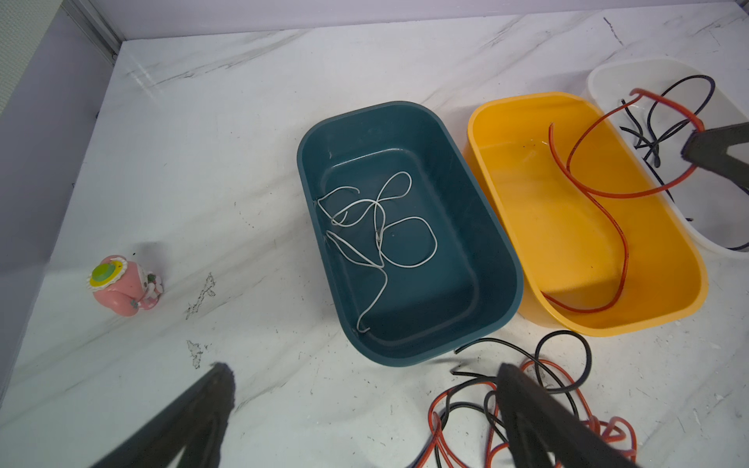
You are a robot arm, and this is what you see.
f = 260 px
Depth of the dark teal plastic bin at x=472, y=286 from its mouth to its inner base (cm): 6.2
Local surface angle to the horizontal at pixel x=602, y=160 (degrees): 85
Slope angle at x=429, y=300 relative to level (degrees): 1
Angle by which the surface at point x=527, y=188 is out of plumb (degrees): 88
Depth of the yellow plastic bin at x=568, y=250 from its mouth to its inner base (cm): 6.3
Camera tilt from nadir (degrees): 22
